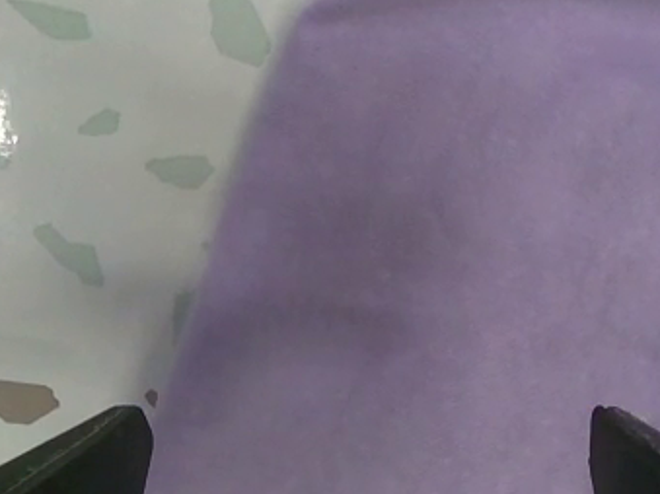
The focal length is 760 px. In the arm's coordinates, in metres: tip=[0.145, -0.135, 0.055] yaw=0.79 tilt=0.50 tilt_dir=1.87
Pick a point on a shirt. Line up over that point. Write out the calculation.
Shirt: pixel (357, 331)
Going straight down, the gripper lands at: (325, 320)
Error right in the image ≈ 0.008 m
Error up in the image ≈ -0.004 m
Image right, in the arm's axes = (cos(yaw), sin(yaw)) = (cos(0.79), sin(0.79)) = (0.704, 0.710)
Image up, in the arm's axes = (-sin(yaw), cos(yaw)) = (-0.710, 0.704)
Move = error right · image right + error up · image up = 0.008 · (0.704, 0.710) + (-0.004) · (-0.710, 0.704) = (0.008, 0.003) m
New position = tip + move = (0.145, -0.135) + (0.008, 0.003) = (0.153, -0.132) m
Length of the move = √(0.008² + 0.003²) = 0.009 m
Lined up before the move (within 0.02 m)? 0.009 < 0.02, so yes
